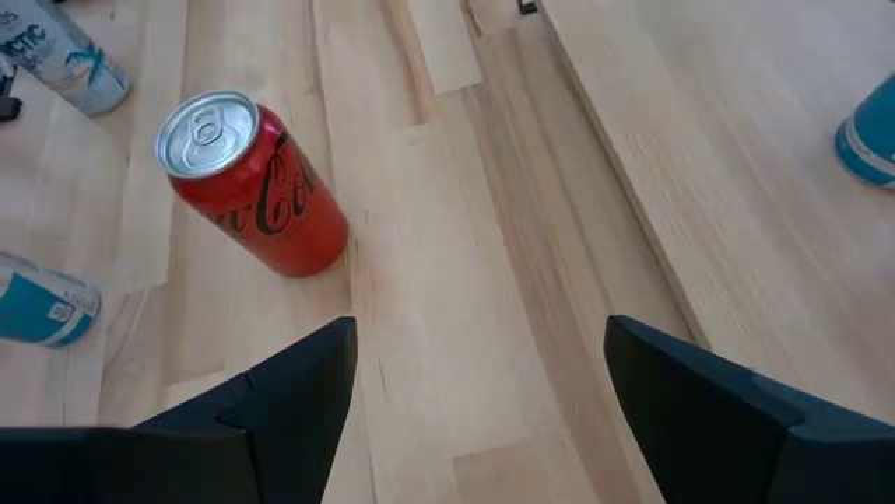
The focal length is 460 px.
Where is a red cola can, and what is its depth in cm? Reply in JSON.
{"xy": [244, 177], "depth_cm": 22.0}
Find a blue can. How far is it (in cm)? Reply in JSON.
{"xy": [864, 135], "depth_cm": 22.7}
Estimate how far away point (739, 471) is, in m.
0.065
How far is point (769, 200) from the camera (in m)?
0.243
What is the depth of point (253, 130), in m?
0.220
